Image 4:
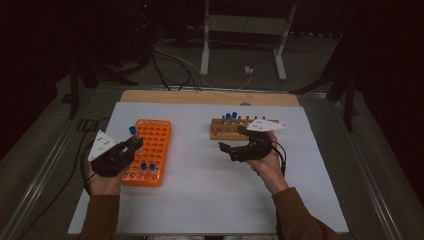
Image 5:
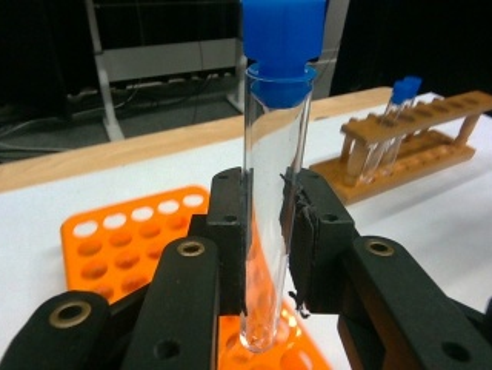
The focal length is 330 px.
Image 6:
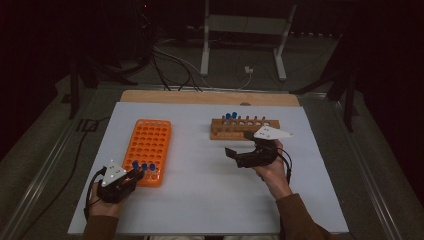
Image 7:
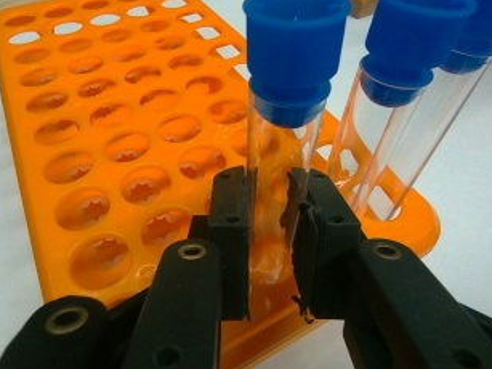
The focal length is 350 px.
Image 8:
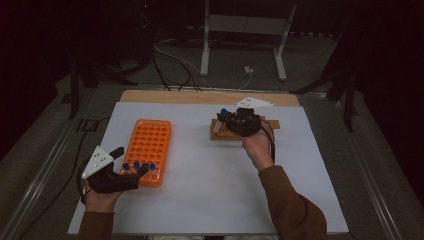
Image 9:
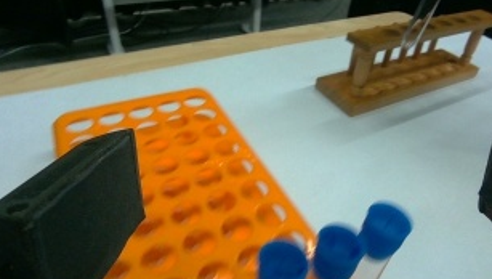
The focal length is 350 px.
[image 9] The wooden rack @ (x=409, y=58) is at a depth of 467 mm.
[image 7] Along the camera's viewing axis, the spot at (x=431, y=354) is 48 mm out.
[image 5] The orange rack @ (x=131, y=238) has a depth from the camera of 255 mm.
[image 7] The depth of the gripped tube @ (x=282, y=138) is 56 mm.
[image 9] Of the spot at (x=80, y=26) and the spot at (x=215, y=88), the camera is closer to the spot at (x=215, y=88).
